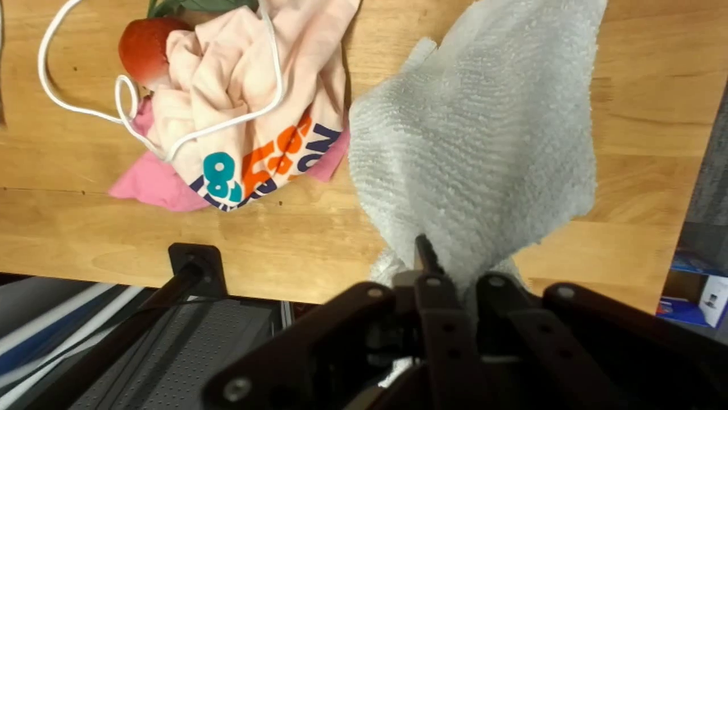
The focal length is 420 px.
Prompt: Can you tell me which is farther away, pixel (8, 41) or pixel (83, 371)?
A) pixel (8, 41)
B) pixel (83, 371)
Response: A

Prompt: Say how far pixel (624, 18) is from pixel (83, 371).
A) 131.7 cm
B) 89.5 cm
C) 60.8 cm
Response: C

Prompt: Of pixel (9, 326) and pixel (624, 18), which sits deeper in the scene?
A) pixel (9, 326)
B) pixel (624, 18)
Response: A

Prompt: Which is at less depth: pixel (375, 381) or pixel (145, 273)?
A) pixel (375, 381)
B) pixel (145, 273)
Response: A

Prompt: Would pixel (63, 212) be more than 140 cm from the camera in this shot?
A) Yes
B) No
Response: B

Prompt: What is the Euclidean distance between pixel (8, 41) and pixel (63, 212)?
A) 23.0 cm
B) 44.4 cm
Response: A

